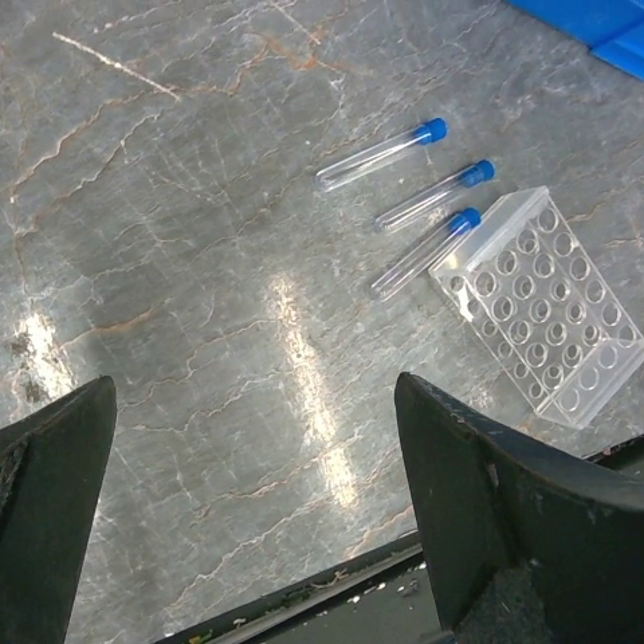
<question>Gripper needs to go left or right to reach the blue bin @ x=636, y=36?</question>
<answer>Right.</answer>
<question>How far forward is the blue bin @ x=636, y=36, measured from the fingertips along where the gripper points?</question>
<answer>25.9 centimetres.</answer>
